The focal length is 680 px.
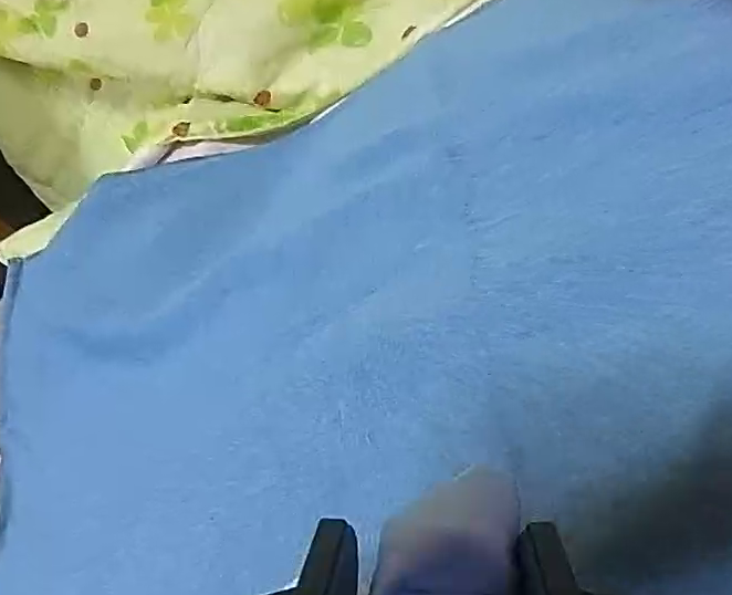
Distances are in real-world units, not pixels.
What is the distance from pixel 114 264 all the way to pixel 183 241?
68mm

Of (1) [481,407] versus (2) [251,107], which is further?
(2) [251,107]

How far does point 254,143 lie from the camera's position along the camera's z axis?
584 millimetres

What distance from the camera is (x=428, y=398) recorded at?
245 millimetres

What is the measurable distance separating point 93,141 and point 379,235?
2.322 feet

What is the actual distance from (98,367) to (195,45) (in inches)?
14.20

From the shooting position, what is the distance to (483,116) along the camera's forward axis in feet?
1.135

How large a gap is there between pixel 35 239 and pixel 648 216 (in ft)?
2.183

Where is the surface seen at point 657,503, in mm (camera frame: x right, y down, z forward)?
(75, 53, 158)

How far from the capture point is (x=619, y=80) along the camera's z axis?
291 millimetres

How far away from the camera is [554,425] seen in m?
0.198

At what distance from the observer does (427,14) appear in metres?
0.592

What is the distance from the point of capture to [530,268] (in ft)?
0.818

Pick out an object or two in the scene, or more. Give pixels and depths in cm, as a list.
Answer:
- pale wad (446, 575): 10.5 cm

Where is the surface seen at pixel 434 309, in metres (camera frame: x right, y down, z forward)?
(0.028, 0.005, 0.276)

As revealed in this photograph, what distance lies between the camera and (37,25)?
70.4cm

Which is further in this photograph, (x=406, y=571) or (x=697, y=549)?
(x=697, y=549)

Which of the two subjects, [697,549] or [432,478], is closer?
[697,549]
